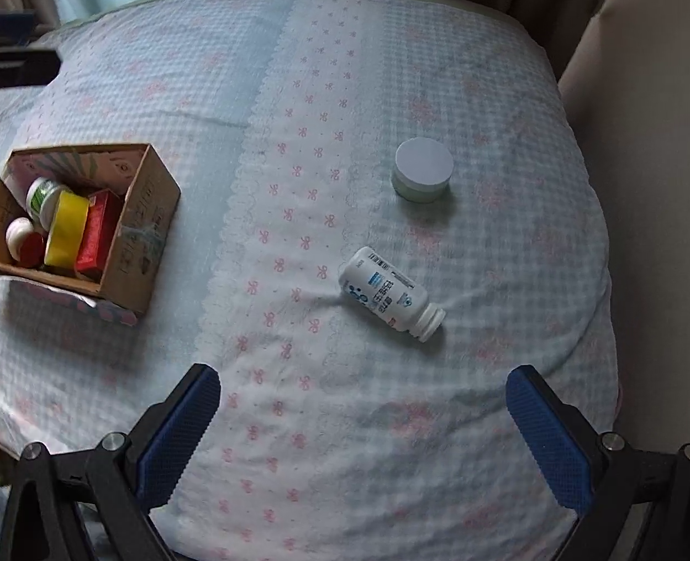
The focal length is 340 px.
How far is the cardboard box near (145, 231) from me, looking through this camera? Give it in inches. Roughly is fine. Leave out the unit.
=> 12
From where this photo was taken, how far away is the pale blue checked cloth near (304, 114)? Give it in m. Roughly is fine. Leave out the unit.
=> 0.42
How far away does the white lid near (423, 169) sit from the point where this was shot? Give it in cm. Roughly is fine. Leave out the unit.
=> 36
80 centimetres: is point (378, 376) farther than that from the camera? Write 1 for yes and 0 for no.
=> 0
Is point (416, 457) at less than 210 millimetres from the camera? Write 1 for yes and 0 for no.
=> 0
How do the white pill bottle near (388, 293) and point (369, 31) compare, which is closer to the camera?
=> white pill bottle near (388, 293)
